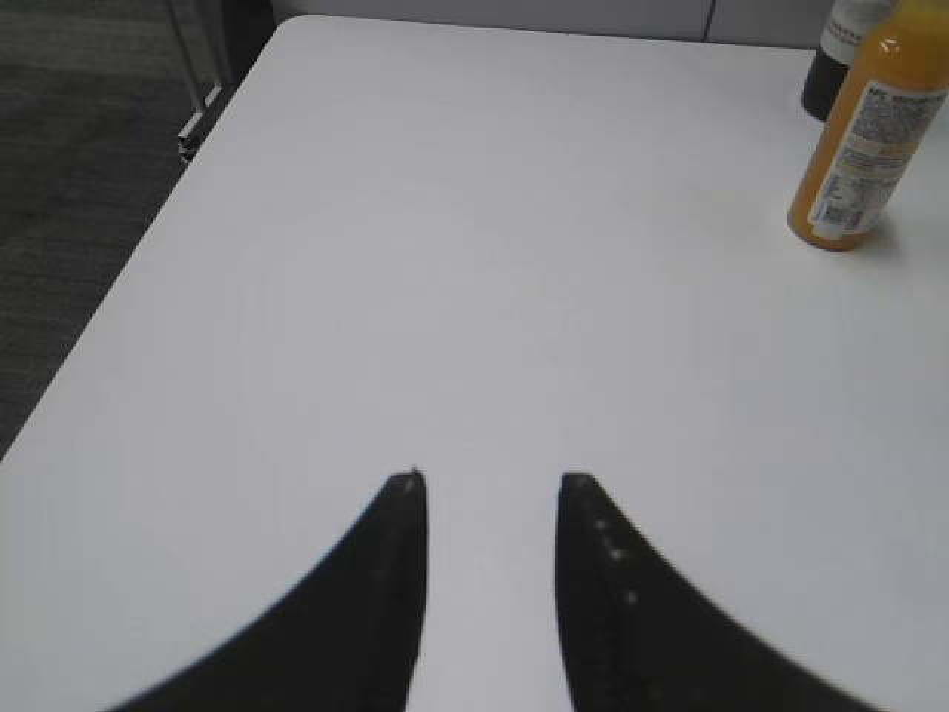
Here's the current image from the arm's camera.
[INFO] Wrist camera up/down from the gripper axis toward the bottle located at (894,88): Up.
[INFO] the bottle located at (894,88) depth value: 39.5 cm.
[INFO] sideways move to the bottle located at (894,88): Right: 22.0 cm.
